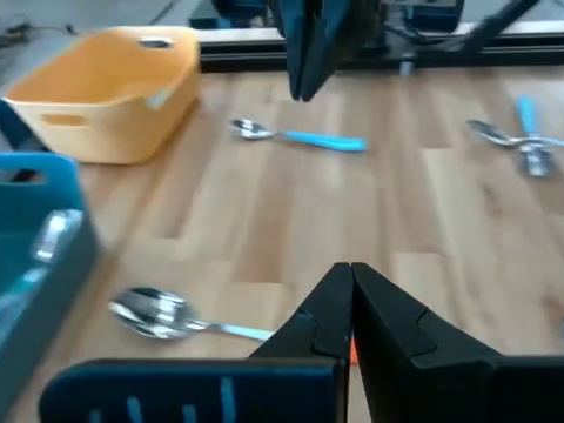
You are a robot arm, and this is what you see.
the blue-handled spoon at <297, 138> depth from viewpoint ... 426mm.
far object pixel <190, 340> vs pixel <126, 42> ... Pixel <126, 42>.
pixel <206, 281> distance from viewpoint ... 298mm.
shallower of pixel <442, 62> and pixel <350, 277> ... Pixel <350, 277>.
